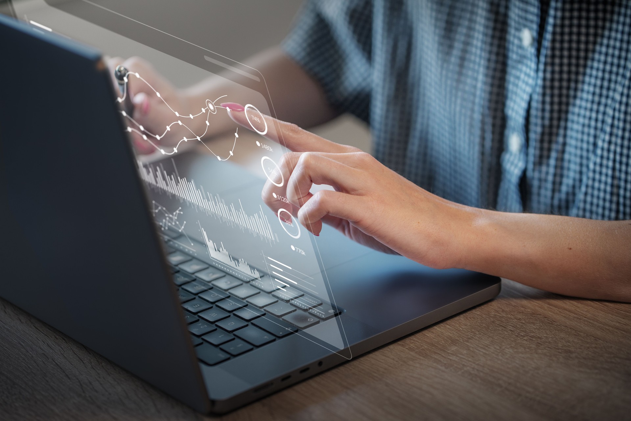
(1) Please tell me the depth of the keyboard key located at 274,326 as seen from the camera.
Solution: Around 56.9 cm.
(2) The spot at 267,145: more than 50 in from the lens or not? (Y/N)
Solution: N.
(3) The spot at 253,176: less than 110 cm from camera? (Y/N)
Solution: Y.
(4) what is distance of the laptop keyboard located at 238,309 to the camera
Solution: Around 58.8 cm.
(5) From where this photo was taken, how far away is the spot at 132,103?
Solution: Around 57.0 cm.
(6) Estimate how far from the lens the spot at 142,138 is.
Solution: Around 58.2 cm.
